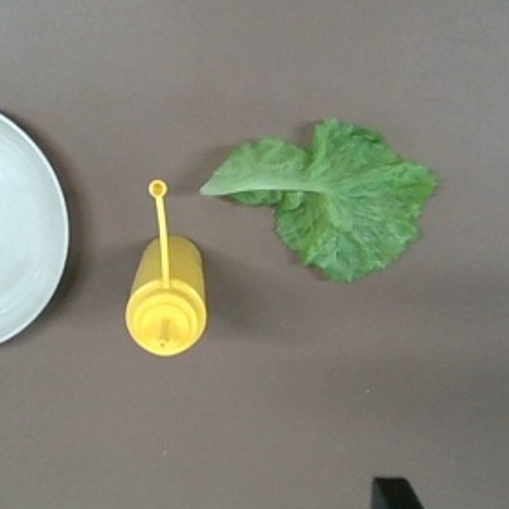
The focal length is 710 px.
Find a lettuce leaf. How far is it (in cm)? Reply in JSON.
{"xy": [344, 195], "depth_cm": 53.0}
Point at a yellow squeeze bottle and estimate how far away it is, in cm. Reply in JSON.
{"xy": [168, 305], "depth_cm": 41.0}
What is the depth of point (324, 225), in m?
0.536
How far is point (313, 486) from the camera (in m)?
0.595
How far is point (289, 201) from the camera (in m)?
0.542
